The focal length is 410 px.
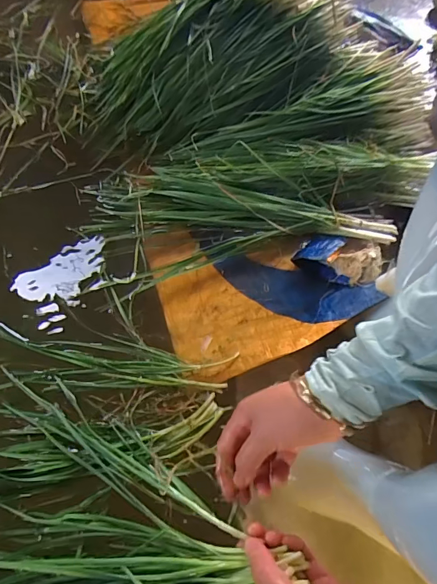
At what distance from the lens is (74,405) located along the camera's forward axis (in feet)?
1.490

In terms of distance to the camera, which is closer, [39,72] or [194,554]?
[194,554]

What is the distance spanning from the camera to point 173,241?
0.590 m

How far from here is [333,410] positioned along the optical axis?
337 mm

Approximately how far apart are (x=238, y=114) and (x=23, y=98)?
40.8 cm

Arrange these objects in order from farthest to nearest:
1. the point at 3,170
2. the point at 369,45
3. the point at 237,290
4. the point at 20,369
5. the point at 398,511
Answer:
the point at 369,45, the point at 3,170, the point at 237,290, the point at 20,369, the point at 398,511

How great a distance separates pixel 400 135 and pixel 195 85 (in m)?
0.336

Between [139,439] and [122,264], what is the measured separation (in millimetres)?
236

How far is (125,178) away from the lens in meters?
0.633

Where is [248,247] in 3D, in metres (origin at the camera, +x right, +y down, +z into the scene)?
(0.041, -0.063, 0.579)

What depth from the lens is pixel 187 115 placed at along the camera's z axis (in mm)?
672

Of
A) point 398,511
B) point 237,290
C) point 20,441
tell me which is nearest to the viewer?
point 398,511

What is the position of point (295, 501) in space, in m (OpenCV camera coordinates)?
(0.081, 0.220, 0.450)

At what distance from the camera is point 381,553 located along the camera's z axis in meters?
0.448

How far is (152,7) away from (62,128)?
45.5 centimetres

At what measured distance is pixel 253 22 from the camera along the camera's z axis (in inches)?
25.96

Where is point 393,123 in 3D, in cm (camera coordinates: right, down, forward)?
(27.4, -26.6, 65.2)

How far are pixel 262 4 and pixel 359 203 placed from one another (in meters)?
0.368

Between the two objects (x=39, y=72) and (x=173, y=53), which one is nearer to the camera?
(x=173, y=53)

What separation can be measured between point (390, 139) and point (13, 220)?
587mm

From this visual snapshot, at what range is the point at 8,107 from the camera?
71.6cm

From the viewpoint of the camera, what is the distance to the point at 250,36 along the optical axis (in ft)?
2.169

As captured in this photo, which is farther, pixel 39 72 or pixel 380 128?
pixel 39 72
